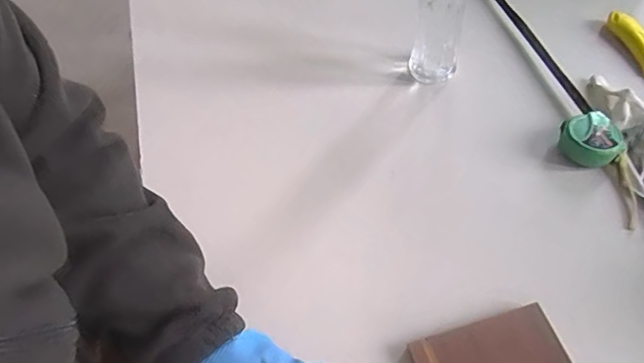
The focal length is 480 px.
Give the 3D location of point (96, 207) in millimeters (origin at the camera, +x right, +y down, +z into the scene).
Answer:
(-168, 19, 362)

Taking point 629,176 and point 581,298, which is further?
point 629,176

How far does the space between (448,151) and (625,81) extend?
294 mm

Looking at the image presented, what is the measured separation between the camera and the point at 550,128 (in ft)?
2.055

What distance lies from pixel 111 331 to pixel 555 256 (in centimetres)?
44.9

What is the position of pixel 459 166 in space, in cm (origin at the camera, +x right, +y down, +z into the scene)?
(18.0, -2.0, 62.9)

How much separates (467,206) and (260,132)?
29.9 cm

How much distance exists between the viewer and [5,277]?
22.5 cm

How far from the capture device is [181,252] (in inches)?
15.88

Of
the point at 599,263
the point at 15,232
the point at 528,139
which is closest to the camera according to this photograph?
the point at 15,232

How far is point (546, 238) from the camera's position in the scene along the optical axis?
0.548m

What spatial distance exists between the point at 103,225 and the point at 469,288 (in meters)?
0.368

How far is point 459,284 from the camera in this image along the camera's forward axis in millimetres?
526

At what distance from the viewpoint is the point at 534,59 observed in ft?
2.340

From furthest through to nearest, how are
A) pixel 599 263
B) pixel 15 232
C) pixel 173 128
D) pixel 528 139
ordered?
1. pixel 173 128
2. pixel 528 139
3. pixel 599 263
4. pixel 15 232

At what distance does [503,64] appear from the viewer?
2.438ft

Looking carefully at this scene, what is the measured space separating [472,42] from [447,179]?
0.300 meters

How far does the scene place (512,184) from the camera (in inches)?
23.70

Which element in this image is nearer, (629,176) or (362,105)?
(629,176)

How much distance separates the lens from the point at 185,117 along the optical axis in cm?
72.9

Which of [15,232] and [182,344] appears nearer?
[15,232]

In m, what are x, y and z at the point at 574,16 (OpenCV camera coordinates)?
(0.409, -0.269, 0.772)

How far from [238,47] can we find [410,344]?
0.576 metres
